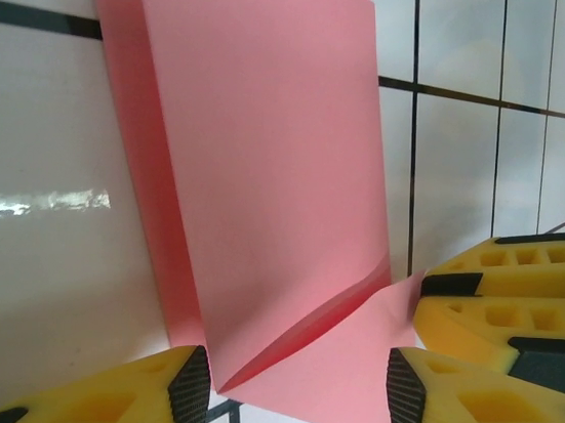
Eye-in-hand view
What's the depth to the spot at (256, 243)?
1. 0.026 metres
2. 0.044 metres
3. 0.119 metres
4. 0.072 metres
3
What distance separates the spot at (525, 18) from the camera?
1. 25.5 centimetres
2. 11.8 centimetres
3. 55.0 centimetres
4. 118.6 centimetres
1
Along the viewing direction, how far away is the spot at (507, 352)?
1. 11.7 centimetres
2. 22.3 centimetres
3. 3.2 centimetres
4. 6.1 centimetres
1
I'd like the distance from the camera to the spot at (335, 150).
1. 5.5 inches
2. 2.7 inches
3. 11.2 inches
1
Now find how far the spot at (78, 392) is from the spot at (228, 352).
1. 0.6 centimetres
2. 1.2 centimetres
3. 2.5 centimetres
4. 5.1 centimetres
4
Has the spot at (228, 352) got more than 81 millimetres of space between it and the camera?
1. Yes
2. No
1
